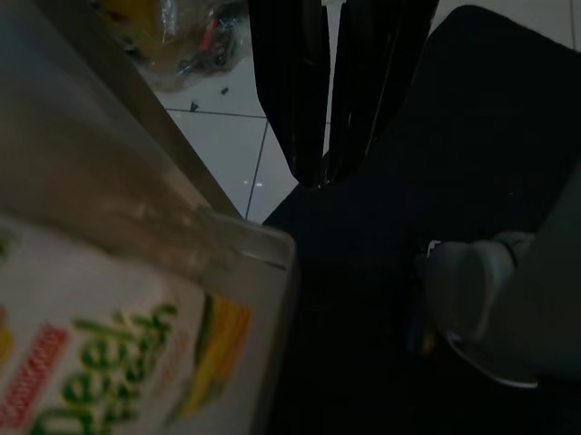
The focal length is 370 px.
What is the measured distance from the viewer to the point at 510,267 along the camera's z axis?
26.3cm

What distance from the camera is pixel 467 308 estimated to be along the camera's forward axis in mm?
296

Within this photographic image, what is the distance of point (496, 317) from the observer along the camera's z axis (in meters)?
0.264

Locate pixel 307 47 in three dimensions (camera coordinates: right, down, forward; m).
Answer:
(0.003, -0.031, 0.069)

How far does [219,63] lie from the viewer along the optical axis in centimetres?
73.3

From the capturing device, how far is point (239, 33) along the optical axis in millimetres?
718

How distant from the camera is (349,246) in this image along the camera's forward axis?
0.593 metres

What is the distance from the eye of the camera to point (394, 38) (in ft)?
0.227

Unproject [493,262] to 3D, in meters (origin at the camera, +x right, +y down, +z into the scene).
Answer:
(0.150, 0.037, 0.272)

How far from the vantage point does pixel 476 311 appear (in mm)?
284

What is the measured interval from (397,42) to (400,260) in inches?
21.42

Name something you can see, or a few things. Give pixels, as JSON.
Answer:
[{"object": "clear container", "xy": [163, 227]}, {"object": "black floor mat", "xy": [453, 136]}, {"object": "printed packet", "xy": [101, 363]}]
